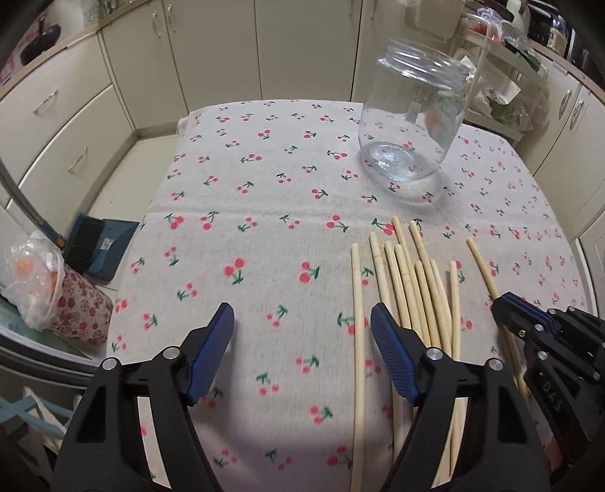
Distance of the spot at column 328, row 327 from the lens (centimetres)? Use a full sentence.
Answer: The spot at column 328, row 327 sits 13.0 centimetres from the camera.
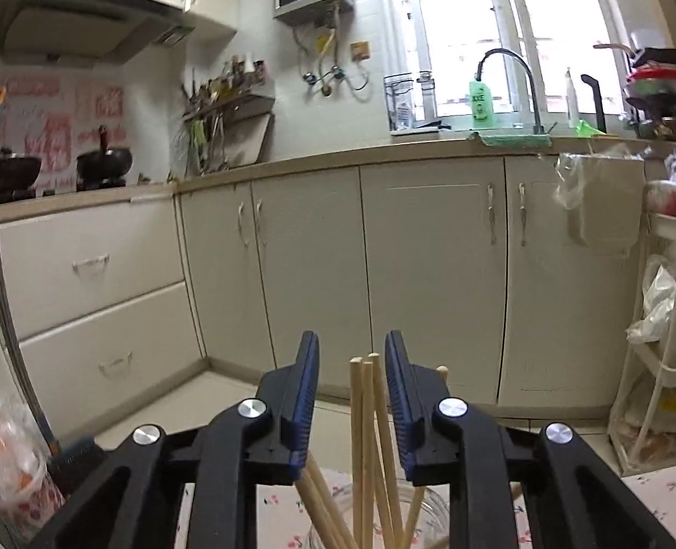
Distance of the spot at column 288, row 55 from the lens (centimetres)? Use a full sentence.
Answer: The spot at column 288, row 55 sits 145.2 centimetres from the camera.
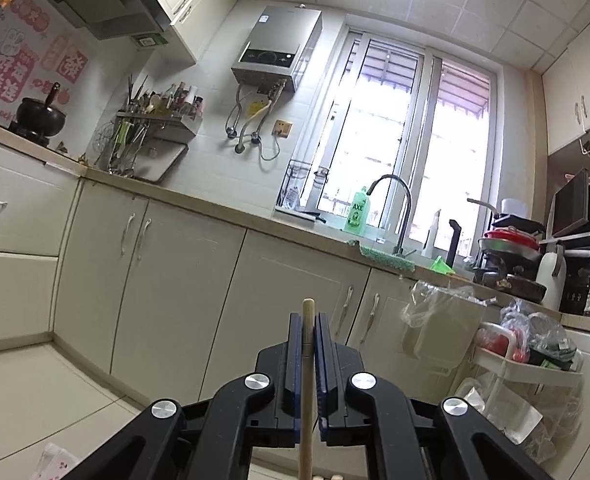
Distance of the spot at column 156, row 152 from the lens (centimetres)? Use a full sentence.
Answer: The spot at column 156, row 152 sits 145.0 centimetres from the camera.
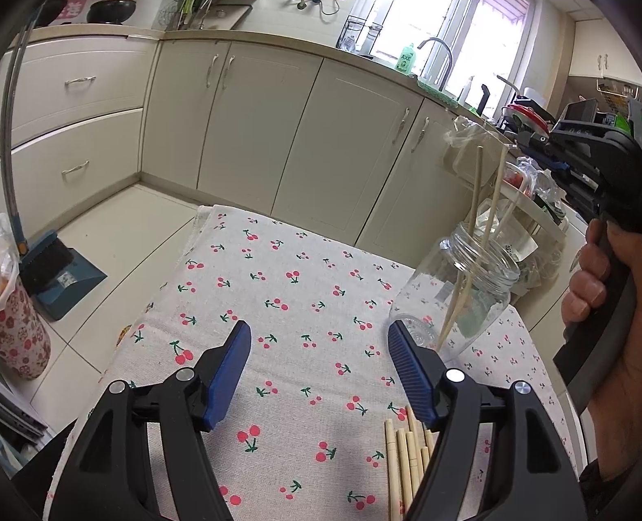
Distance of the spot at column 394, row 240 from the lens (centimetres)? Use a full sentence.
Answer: The spot at column 394, row 240 sits 102.1 centimetres from the camera.
